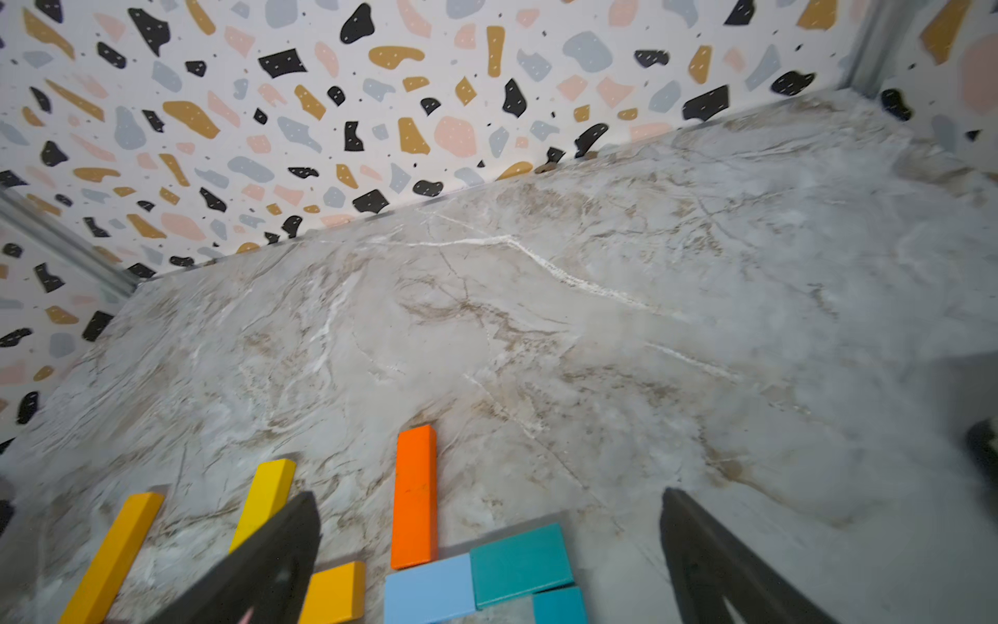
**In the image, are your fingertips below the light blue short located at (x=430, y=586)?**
No.

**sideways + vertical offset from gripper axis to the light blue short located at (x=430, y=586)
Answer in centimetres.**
The gripper should go 4.0cm left and 15.7cm down.

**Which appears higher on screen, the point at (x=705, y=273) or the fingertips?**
In the photo, the point at (x=705, y=273) appears higher than the fingertips.

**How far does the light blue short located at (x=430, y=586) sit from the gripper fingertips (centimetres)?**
Estimated at 17.4cm.

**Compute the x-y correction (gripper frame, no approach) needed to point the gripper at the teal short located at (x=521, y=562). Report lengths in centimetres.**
Jog 1.7cm right and 13.9cm down.

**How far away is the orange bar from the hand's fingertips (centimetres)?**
That's about 18.8cm.

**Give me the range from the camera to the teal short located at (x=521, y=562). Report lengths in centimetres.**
That's 21.6cm.

